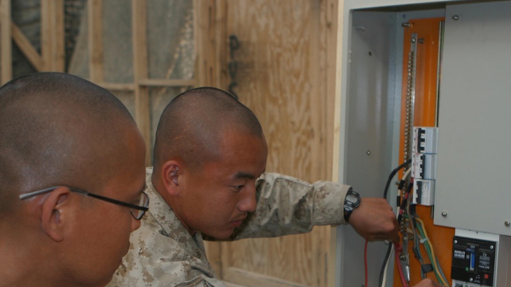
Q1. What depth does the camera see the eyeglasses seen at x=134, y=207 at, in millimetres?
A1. 1081 mm

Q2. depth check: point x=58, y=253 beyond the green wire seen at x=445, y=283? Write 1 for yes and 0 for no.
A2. 0

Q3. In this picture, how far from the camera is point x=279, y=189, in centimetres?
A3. 159.9 cm

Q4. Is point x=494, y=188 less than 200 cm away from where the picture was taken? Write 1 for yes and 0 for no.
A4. 1

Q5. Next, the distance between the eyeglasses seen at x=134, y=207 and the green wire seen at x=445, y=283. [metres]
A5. 0.591 m

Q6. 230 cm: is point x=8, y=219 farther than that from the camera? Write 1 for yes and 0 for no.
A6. 0

